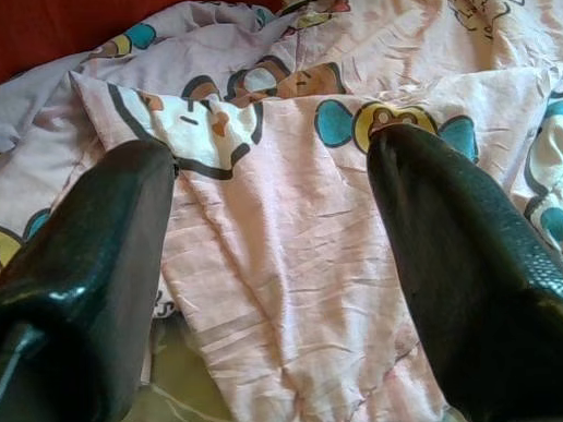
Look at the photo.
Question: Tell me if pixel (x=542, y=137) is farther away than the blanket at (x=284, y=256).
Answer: Yep

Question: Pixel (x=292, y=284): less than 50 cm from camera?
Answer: Yep

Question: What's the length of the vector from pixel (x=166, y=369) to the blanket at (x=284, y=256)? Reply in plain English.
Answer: Measured point to point, pixel (x=166, y=369) and the blanket at (x=284, y=256) are 96 mm apart.

